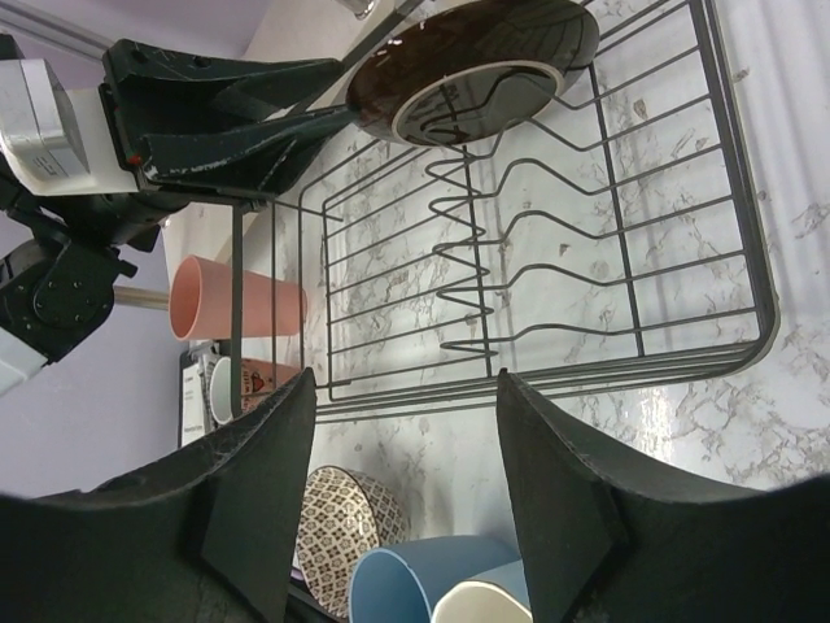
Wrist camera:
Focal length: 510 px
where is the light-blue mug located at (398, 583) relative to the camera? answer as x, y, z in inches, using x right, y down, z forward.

-0.4, 7.2, 13.4

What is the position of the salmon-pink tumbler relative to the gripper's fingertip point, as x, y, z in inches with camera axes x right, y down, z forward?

-7.9, -2.0, 13.3

